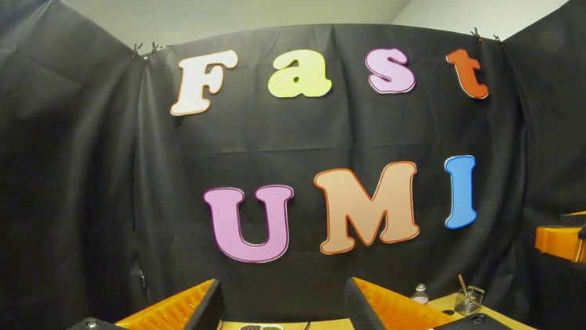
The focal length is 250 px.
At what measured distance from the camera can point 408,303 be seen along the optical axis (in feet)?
0.325

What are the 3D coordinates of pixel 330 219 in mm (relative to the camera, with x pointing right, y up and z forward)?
(114, -187, 738)

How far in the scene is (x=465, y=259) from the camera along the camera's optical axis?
0.698 metres

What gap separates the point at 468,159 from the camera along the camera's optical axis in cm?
73.1

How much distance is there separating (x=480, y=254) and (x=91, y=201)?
1.402 m

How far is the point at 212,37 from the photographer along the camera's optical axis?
94.7cm

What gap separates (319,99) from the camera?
2.669ft

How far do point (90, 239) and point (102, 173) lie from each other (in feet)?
0.859

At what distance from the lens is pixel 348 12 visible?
1.785 meters

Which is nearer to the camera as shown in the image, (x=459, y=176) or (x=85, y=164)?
(x=85, y=164)

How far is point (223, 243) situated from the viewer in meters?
0.774

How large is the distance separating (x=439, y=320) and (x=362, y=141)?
73.4cm

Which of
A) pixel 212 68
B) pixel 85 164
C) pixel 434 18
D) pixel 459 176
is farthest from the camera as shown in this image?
pixel 434 18

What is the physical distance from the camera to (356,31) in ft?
2.818

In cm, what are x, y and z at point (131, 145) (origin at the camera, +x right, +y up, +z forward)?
(-64.8, 8.9, 85.2)

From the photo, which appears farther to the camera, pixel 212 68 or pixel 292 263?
pixel 212 68

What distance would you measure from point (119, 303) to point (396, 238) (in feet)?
3.315

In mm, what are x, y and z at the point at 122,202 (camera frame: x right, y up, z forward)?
(-629, -159, 758)

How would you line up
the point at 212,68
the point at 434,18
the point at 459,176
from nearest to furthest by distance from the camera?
1. the point at 459,176
2. the point at 212,68
3. the point at 434,18

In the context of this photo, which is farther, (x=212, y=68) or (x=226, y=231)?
(x=212, y=68)

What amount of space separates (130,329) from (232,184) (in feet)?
2.438

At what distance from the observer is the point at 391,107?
0.784m

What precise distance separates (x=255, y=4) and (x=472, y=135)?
196.6cm
